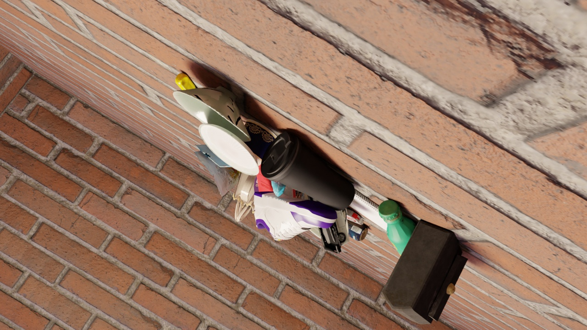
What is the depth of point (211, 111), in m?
0.810
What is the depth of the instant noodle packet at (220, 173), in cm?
127.8
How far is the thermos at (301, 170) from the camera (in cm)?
90.3
